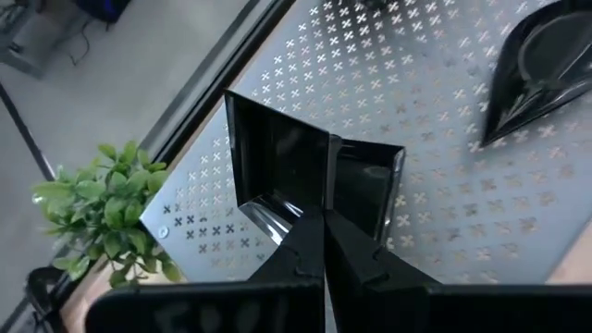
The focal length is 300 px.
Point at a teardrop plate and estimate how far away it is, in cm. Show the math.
Position in the image: (541, 65)
Endpoints: (513, 29), (555, 108)
Apparent size = √((555 - 513)² + (108 - 29)²) = 89 px
Real size ≈ 4.8 cm
Depth = focal length · real size / apparent size = 300 · 4.8 / 89 = 16.2 cm
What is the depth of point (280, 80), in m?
0.23
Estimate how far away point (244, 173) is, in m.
0.15
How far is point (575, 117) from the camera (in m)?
0.15
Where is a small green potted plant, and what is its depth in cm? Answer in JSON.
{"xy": [106, 208], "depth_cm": 27.5}
